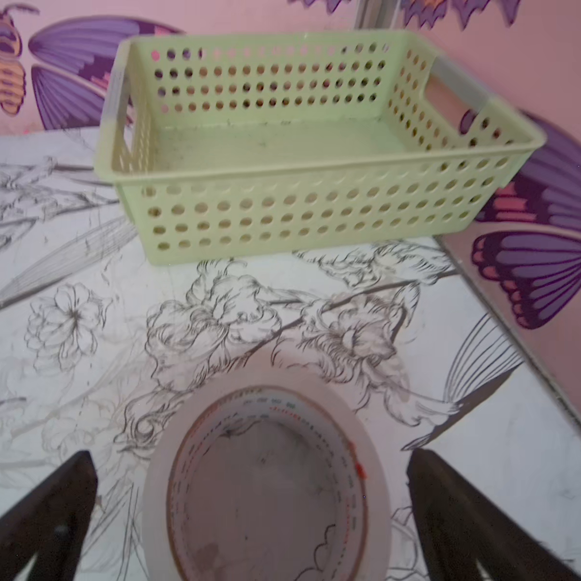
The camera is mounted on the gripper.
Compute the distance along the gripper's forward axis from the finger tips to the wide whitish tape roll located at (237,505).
Roughly 1.5 inches.
